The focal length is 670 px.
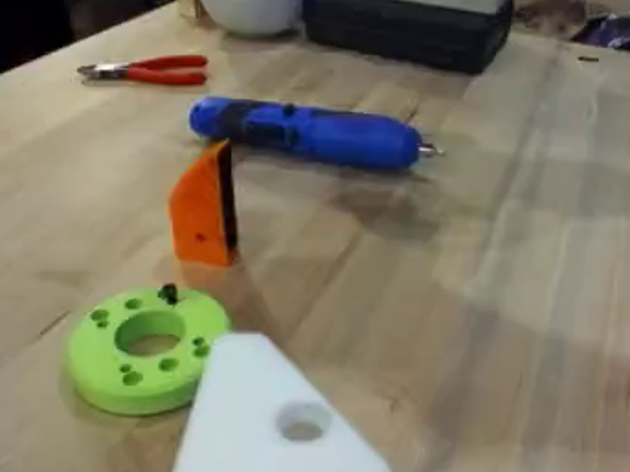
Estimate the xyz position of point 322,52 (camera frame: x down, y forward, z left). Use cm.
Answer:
(-22.5, 83.5, -1.1)

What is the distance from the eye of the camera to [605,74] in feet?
2.61

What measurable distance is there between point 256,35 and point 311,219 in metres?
0.43

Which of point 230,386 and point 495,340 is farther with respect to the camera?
point 495,340

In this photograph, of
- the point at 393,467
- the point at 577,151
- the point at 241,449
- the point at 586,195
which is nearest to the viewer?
the point at 241,449

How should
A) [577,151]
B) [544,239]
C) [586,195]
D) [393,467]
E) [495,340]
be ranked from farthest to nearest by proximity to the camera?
[577,151] → [586,195] → [544,239] → [495,340] → [393,467]

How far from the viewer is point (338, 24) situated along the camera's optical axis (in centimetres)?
82.4

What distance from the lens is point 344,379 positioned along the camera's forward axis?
380 millimetres

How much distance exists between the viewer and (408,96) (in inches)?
28.55

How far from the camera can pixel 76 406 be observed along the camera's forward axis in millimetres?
366

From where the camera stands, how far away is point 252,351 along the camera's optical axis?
0.15 m

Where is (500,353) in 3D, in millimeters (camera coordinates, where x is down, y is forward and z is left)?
(72, 396, -113)

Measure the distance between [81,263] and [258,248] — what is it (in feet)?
0.39

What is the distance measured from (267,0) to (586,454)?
0.65 meters

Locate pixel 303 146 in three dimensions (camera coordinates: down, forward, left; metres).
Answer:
(-0.077, 0.581, 0.008)

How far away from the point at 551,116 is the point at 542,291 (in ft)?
1.00

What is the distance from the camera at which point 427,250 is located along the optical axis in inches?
19.12

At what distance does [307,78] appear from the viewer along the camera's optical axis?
76.4 cm

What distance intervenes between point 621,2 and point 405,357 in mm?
1044

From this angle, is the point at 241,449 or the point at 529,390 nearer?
the point at 241,449

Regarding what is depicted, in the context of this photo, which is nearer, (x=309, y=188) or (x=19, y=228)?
(x=19, y=228)

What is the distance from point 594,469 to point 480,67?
0.55 m

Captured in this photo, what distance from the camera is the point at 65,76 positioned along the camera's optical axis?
74.6 cm
